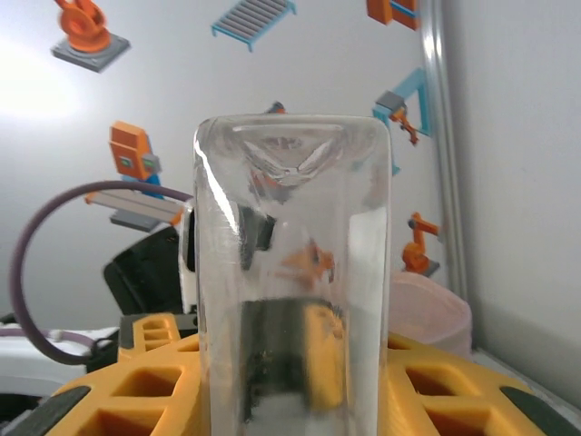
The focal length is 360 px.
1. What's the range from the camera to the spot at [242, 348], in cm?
The spot at [242, 348] lies at roughly 6.7 centimetres from the camera.
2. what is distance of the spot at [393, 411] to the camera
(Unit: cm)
The spot at [393, 411] is at a depth of 6.0 centimetres.
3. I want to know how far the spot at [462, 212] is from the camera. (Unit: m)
Looking through the camera, the spot at [462, 212] is about 0.868 metres away.
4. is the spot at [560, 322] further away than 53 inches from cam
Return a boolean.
false
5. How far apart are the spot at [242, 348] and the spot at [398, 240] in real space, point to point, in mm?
The spot at [398, 240] lies at a distance from the spot at [242, 348] of about 825 millimetres.
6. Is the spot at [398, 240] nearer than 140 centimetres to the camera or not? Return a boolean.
true
